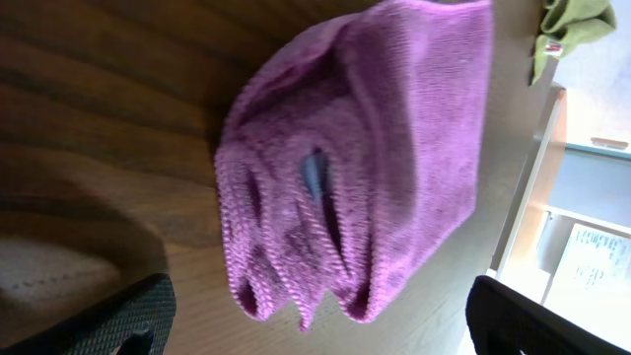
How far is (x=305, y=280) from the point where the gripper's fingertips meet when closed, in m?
0.023

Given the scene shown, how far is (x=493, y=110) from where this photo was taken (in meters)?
0.376

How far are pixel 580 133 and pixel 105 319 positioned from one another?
1943 mm

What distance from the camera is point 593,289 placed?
9.033 feet

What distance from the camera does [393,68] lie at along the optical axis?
0.349ft

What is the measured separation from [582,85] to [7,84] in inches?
46.76

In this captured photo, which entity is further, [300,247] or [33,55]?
[300,247]

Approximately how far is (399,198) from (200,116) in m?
0.070

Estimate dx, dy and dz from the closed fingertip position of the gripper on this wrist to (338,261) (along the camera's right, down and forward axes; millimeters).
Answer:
(8, -4, 18)

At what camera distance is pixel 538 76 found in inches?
20.16

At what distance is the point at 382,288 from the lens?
118 millimetres

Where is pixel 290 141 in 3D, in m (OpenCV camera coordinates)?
(-0.008, -0.011, 0.094)

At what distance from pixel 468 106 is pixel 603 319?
368.0 centimetres

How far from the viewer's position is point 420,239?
13.9 cm

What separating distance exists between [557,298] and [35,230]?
12.444ft

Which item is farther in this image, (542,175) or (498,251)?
(542,175)

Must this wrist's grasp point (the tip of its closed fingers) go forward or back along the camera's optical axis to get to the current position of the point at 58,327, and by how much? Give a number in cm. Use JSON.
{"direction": "back", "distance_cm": 3.4}

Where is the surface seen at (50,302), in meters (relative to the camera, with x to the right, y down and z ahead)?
(-0.069, 0.032, 0.081)

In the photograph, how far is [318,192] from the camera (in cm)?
10.3

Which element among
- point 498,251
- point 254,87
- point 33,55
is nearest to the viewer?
point 33,55

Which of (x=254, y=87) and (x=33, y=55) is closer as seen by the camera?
(x=33, y=55)

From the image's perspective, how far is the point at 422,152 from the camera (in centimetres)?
13.6

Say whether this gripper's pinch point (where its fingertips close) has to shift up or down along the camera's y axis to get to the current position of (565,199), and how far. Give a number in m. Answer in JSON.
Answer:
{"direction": "down", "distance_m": 0.140}

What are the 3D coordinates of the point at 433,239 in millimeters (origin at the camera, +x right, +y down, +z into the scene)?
(55, 29, 154)

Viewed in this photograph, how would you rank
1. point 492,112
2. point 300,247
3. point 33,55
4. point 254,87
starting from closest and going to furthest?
point 33,55 < point 254,87 < point 300,247 < point 492,112

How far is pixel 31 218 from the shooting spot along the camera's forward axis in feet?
0.239

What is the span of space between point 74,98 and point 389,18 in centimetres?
9.4
